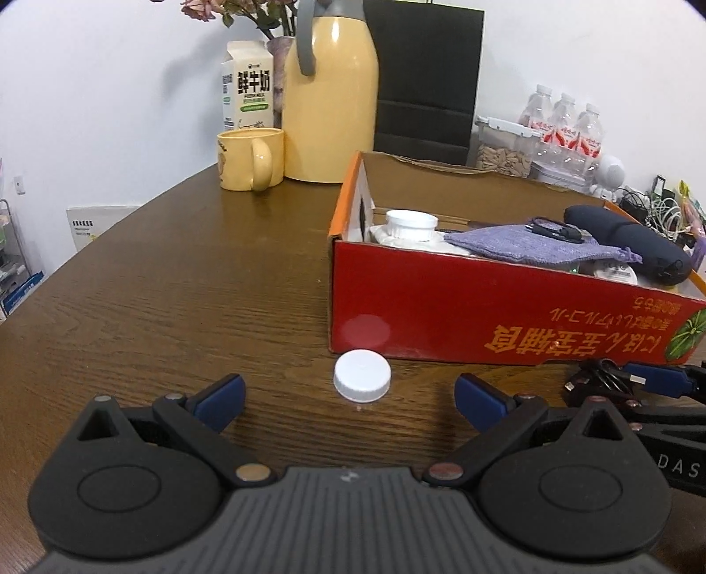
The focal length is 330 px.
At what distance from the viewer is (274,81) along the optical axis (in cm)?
47.4

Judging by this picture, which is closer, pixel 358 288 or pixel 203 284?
pixel 358 288

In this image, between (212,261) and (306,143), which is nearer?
(212,261)

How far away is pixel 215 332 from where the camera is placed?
19.6 centimetres

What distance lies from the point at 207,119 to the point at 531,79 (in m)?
0.736

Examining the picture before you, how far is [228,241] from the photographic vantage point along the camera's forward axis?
297mm

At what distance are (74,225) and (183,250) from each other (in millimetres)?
1040

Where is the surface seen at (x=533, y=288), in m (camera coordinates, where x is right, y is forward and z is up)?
(0.090, 0.145, 0.003)

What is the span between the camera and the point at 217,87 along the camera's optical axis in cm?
60.4

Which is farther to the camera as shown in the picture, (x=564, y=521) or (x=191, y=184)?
(x=191, y=184)

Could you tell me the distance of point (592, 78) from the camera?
45.9cm

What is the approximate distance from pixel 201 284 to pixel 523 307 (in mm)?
222

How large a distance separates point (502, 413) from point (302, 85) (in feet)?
1.445

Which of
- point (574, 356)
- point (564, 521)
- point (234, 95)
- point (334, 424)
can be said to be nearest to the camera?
point (564, 521)

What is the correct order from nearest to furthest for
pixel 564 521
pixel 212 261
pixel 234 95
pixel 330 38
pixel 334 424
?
pixel 564 521 → pixel 334 424 → pixel 212 261 → pixel 330 38 → pixel 234 95

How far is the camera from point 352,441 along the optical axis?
0.471 feet

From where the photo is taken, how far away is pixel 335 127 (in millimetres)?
411

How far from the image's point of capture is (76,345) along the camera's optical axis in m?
0.171

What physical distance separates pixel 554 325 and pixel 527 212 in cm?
24.3

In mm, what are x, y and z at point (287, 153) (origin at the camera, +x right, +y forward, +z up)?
(-92, 444, 207)

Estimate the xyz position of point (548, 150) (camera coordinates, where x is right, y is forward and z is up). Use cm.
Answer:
(40.5, 54.0, 29.6)

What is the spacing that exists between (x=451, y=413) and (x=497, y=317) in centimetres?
5.5

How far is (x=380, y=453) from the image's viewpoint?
13.9 cm
